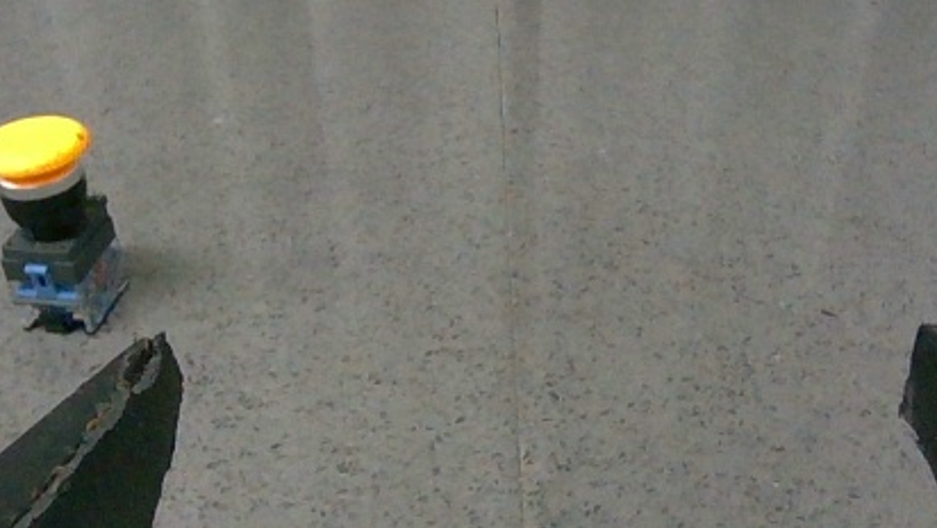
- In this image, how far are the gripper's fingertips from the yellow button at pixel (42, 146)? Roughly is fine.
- 27 cm
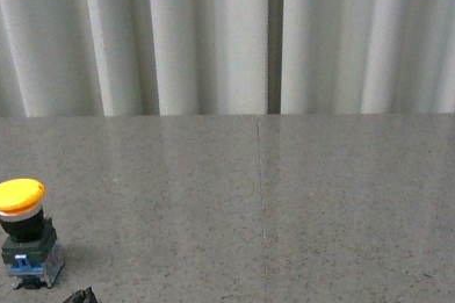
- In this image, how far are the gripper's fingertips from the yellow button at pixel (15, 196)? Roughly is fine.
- 26 cm
